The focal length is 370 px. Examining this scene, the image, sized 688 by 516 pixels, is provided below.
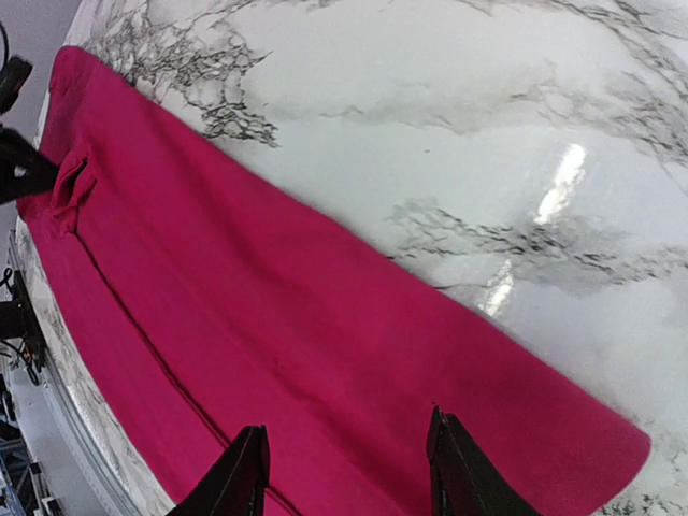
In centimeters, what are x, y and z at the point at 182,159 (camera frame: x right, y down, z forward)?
(-9.5, -5.9, 21.2)

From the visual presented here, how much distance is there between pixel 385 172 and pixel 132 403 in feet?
0.848

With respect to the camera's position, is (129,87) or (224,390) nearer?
(224,390)

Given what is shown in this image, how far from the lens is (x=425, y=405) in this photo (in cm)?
14.0

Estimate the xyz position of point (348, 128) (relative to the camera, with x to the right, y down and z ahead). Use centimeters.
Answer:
(0.6, -5.7, 16.0)

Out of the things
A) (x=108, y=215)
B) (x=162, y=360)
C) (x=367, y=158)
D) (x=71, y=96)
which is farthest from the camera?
(x=71, y=96)

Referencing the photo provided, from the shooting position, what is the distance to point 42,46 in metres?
0.409

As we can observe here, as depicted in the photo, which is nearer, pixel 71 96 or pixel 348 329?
pixel 348 329

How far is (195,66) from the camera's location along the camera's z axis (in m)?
0.218

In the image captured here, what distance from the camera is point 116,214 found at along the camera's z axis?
0.862 feet

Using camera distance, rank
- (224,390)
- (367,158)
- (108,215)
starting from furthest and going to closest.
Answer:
(108,215)
(224,390)
(367,158)

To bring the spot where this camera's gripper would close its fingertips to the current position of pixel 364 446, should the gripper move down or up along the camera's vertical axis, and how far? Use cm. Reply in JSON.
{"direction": "down", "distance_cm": 3.5}

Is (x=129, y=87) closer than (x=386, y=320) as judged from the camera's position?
No

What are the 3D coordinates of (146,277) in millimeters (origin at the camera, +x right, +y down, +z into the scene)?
(-132, 16, 237)

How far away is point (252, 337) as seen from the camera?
0.610 ft

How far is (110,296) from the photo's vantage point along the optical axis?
0.263 metres

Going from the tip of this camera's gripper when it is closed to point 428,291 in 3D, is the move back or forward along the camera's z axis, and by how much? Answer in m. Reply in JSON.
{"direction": "forward", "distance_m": 0.046}

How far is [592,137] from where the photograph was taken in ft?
0.357

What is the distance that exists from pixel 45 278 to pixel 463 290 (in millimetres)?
504

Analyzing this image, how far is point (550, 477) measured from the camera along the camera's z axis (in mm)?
109

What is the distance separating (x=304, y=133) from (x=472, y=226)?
0.297ft

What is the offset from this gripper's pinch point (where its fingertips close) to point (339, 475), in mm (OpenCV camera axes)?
(1, 55, 64)

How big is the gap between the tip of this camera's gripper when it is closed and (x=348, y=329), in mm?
67

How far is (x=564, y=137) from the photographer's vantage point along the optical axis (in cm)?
11.4

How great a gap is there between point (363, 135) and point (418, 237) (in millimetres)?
51

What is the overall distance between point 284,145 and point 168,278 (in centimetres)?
11.7

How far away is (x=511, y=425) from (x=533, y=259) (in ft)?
0.208
